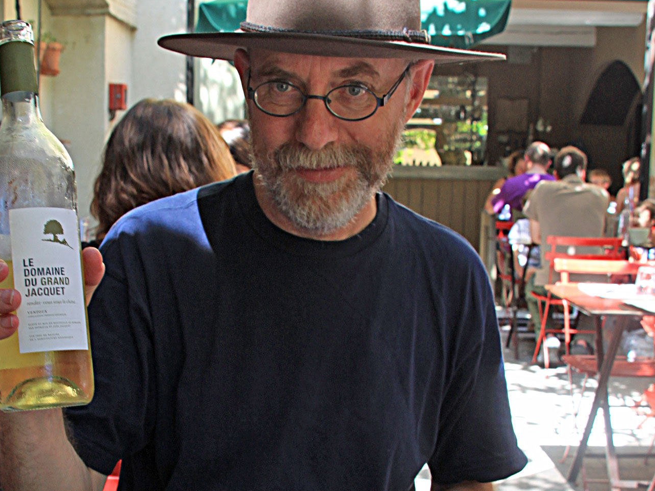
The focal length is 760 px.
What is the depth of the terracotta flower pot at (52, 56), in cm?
646.5
